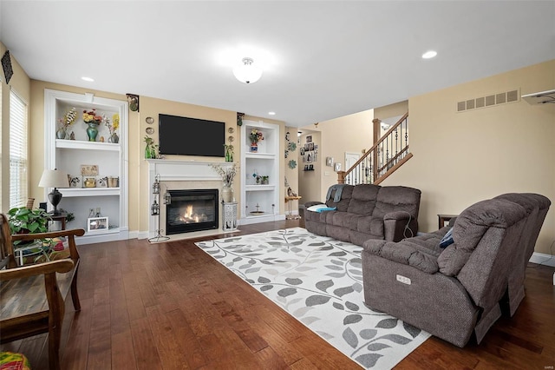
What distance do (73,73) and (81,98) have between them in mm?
751

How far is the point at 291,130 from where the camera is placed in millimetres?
7703

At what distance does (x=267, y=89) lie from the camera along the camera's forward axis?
4.36 metres

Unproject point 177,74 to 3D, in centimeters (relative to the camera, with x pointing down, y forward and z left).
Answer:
(-166, 375, 151)

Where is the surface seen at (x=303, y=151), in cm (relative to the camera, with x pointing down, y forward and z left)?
(-125, 931, -96)

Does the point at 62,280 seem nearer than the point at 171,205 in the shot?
Yes

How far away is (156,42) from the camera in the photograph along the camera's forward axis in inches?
113

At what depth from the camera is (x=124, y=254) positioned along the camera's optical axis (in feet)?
12.6

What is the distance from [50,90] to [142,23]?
289 centimetres

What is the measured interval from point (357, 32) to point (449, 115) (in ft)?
8.88

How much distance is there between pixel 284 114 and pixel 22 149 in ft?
15.7

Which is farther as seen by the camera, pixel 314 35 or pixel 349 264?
pixel 349 264

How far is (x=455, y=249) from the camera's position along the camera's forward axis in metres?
1.67

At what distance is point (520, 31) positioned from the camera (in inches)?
105

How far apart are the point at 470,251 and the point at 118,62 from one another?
437 cm

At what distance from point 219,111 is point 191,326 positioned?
4.71 meters

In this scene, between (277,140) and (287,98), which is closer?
(287,98)

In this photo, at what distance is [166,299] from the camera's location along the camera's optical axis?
2.41 m

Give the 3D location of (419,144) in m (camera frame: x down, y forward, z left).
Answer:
(-0.77, 4.76, -2.71)

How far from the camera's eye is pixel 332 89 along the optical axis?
4.40m

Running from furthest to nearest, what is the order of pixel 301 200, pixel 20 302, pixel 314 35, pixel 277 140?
pixel 301 200, pixel 277 140, pixel 314 35, pixel 20 302

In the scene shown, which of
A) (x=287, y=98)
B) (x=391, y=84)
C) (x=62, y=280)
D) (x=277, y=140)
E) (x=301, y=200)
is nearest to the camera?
(x=62, y=280)

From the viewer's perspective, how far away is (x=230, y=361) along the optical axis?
158cm
